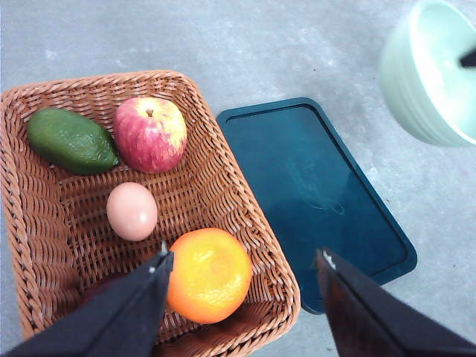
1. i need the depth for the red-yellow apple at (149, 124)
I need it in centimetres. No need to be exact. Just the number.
32
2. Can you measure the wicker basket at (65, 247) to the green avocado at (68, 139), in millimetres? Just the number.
97
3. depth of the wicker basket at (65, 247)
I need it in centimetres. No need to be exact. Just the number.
30
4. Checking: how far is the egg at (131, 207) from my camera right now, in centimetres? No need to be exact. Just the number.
30
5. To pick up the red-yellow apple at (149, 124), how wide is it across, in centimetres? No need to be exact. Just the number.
7
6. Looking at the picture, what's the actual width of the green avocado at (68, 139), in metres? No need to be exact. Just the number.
0.05
